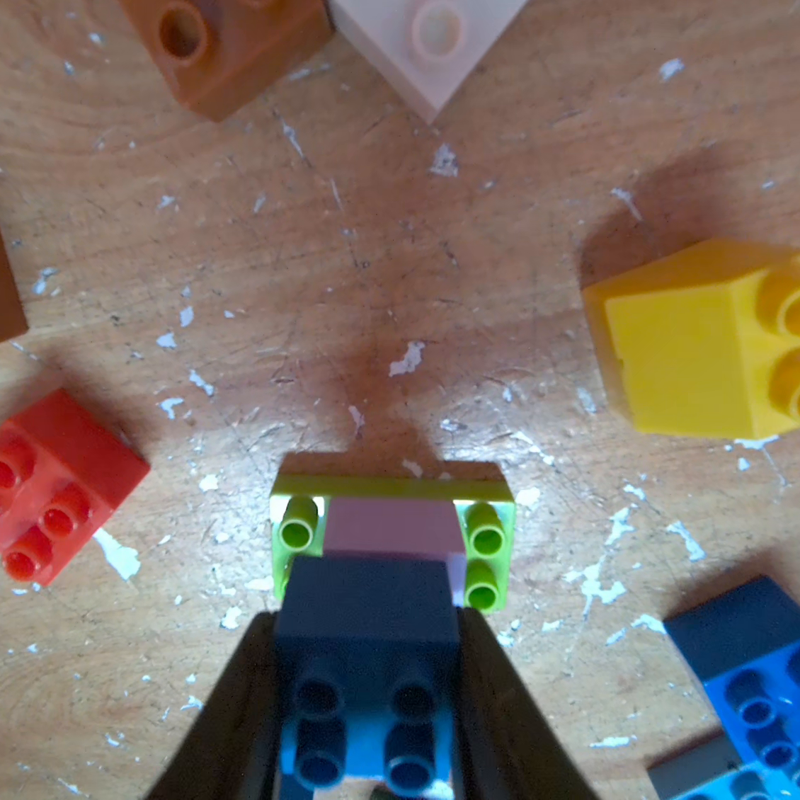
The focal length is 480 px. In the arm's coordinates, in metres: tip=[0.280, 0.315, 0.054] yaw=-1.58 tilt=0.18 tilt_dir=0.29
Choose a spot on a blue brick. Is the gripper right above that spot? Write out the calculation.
Blue brick: pixel (367, 634)
Where the gripper would land: (370, 635)
Error right in the image: about 0.000 m
Error up in the image: about 0.018 m
Image right, in the arm's axes = (cos(yaw), sin(yaw)) = (cos(-1.58), sin(-1.58)) = (-0.009, -1.000)
Image up, in the arm's axes = (-sin(yaw), cos(yaw)) = (1.000, -0.009)
Move = error right * image right + error up * image up = 0.000 * (-0.009, -1.000) + 0.018 * (1.000, -0.009) = (0.018, 0.000) m
New position = tip + move = (0.280, 0.315) + (0.018, 0.000) = (0.298, 0.315) m
Distance to move = sqrt(0.018^2 + 0.000^2) = 0.018 m
Lined up (within 0.02 m)? 0.018 < 0.02, so yes
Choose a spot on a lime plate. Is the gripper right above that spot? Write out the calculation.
Lime plate: pixel (486, 538)
Where the gripper would land: (370, 635)
Error right in the image: about 0.028 m
Error up in the image: about 0.001 m
Image right, in the arm's axes = (cos(yaw), sin(yaw)) = (cos(-1.58), sin(-1.58)) = (-0.009, -1.000)
Image up, in the arm's axes = (-sin(yaw), cos(yaw)) = (1.000, -0.009)
Move = error right * image right + error up * image up = 0.028 * (-0.009, -1.000) + 0.001 * (1.000, -0.009) = (0.001, -0.028) m
New position = tip + move = (0.280, 0.315) + (0.001, -0.028) = (0.281, 0.287) m
Distance to move = sqrt(0.001^2 + (-0.028)^2) = 0.028 m
Lined up (within 0.02 m)? 0.028 >= 0.02, so no
